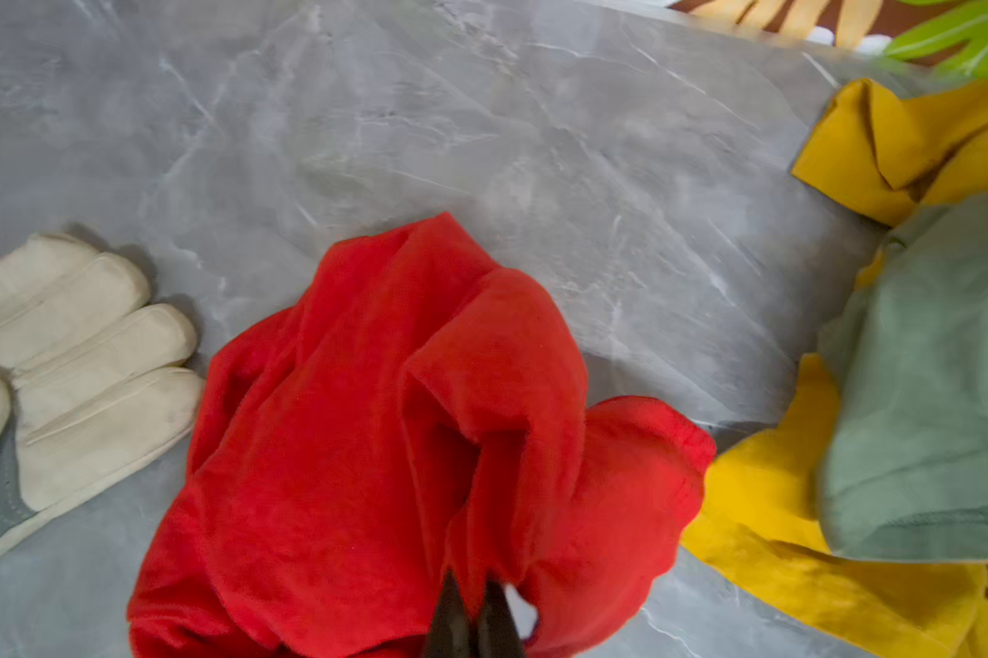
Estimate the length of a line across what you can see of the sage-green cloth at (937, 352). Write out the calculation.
True size: about 18.9 cm
Edge pixels: (937, 207), (937, 561)
Size in the image = 561 - 207 = 354 px
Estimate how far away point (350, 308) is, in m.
0.223
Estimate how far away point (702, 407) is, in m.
0.262
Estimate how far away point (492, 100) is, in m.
0.299
